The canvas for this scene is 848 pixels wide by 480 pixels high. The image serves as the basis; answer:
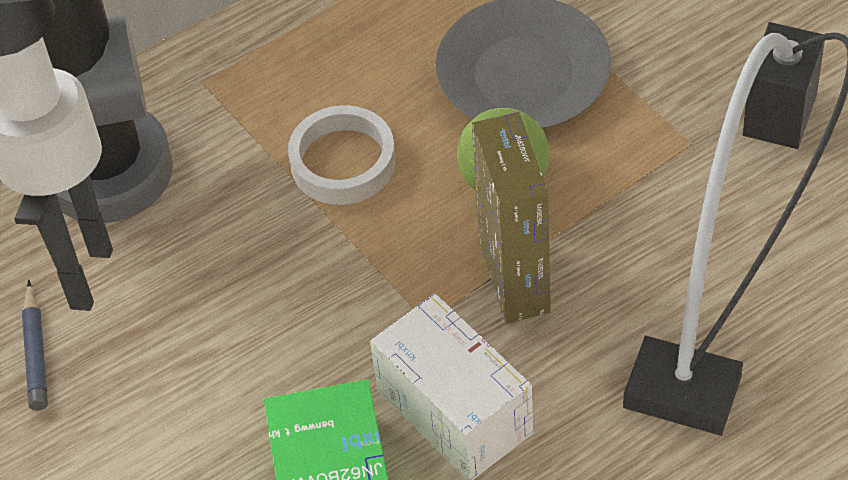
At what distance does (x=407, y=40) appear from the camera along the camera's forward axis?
6.469 feet

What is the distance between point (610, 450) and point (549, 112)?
351 mm

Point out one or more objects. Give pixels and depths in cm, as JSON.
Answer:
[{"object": "box", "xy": [453, 386], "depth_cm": 165.4}]

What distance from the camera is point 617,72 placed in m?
1.94

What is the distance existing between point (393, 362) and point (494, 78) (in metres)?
0.37

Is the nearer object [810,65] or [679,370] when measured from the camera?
[679,370]

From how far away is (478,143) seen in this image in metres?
1.68

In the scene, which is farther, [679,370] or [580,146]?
[580,146]

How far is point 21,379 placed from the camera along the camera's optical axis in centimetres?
177.5

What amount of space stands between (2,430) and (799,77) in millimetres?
748

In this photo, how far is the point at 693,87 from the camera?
191.9cm

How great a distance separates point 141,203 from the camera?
1.86 meters

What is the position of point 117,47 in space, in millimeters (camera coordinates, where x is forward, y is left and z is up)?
(1751, 259, 162)

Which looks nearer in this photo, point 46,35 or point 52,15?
point 52,15

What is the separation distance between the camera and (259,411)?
1.74 meters

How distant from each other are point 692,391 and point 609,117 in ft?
1.04

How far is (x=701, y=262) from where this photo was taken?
1.69 metres

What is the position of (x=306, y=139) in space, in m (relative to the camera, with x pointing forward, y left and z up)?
(1.892, 0.107, 0.092)
